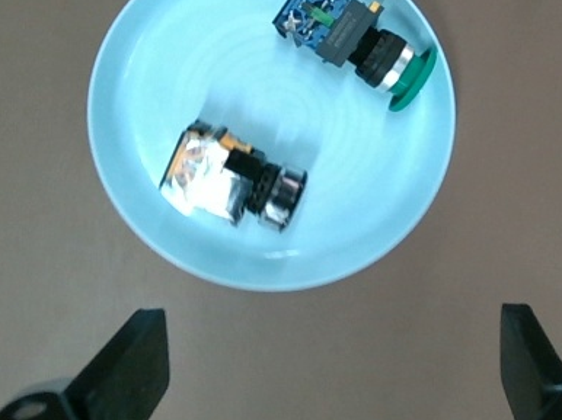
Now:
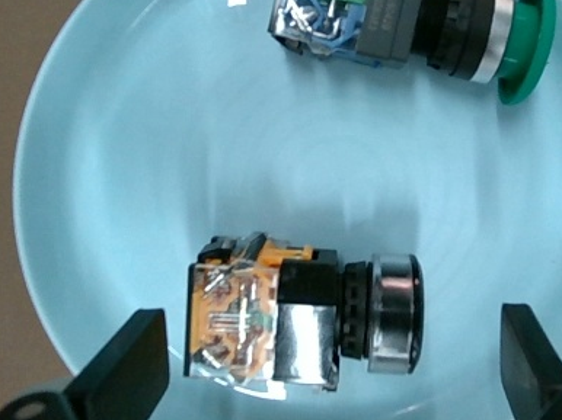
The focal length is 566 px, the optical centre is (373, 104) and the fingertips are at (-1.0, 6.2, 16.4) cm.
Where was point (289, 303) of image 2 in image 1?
[229, 171]
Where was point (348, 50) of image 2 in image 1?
[311, 49]
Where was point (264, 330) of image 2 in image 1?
[209, 179]
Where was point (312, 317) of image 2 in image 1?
[238, 182]
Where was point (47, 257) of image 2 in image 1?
[101, 98]
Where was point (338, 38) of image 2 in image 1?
[308, 40]
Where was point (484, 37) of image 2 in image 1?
[389, 67]
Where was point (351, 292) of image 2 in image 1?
[264, 178]
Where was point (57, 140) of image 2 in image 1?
[129, 34]
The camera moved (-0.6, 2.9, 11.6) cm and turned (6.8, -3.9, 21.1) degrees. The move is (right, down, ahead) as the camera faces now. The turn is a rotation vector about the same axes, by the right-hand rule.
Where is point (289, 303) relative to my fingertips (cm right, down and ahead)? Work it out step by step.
Match in image 1: (229, 171)
Lens distortion: small
Without the rotation = (229, 171) rotated by (-6.8, 3.9, -21.1) degrees = (312, 279)
Disparity in y = 279 - 303 = -24 px
Pixels from centre = 279 - 104 = 175 px
Depth = (focal length * move down - pixels from centre * move ahead) / disparity = (566 * 2.9 - 175 * 11.6) / (-24) = (1641.4 - 2030) / (-24) = -388.6 / (-24) = 16.2 cm
Right of the camera = (x - centre x) * depth / focal length = (289 - 373) * 16.2 / 566 = -2.4 cm
Down from the camera = (y - centre y) * depth / focal length = (303 - 104) * 16.2 / 566 = 5.7 cm
Offset = (right, down, depth) - fingertips = (-2.4, 5.7, 16.2) - (-1.0, 6.2, 16.4) = (-1.4, -0.5, -0.2) cm
Would closing now pinch that exact spot? yes
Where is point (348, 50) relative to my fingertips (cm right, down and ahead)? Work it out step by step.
Match in image 1: (311, 49)
Lens distortion: small
Without the rotation = (311, 49) rotated by (-6.8, 3.9, -21.1) degrees = (346, 134)
Disparity in y = 134 - 50 = 84 px
Pixels from centre = 134 - 104 = 30 px
Depth = (focal length * move down - pixels from centre * move ahead) / disparity = (566 * 2.9 - 30 * 11.6) / 84 = (1641.4 - 348) / 84 = 1293.4 / 84 = 15.4 cm
Right of the camera = (x - centre x) * depth / focal length = (348 - 373) * 15.4 / 566 = -0.7 cm
Down from the camera = (y - centre y) * depth / focal length = (50 - 104) * 15.4 / 566 = -1.5 cm
Offset = (right, down, depth) - fingertips = (-0.7, -1.5, 15.4) - (-1.0, 6.2, 16.4) = (0.3, -7.7, -1.0) cm
Would closing now pinch that exact spot? no
